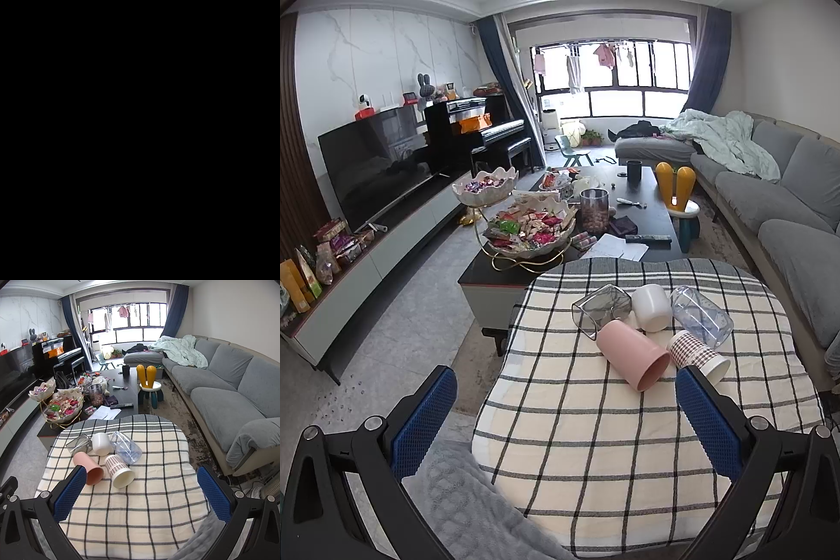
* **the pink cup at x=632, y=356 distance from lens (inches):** 14
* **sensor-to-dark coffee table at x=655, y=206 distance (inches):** 43
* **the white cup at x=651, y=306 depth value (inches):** 17
